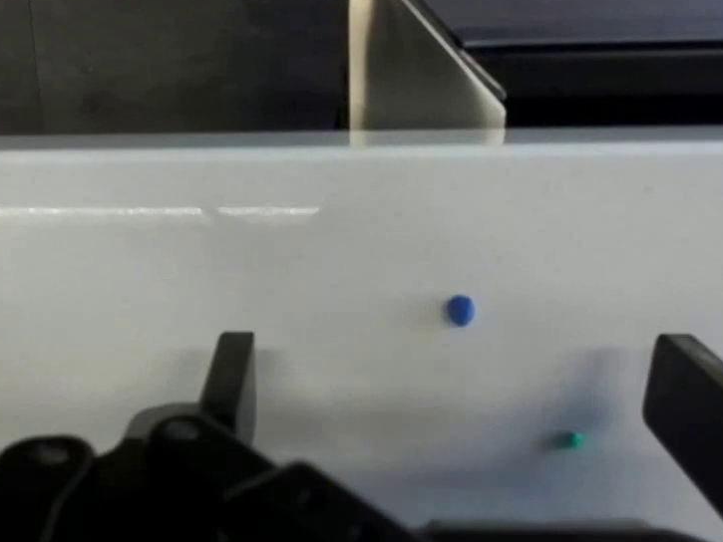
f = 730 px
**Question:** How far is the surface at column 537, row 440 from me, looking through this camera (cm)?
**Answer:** 18.3 cm

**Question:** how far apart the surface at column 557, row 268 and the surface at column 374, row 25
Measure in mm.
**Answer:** 82 mm

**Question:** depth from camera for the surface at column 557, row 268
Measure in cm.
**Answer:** 17.3 cm

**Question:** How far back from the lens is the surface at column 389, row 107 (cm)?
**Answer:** 20.5 cm

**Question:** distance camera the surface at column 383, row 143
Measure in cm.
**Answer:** 17.1 cm

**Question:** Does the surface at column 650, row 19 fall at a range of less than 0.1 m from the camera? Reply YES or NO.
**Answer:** NO

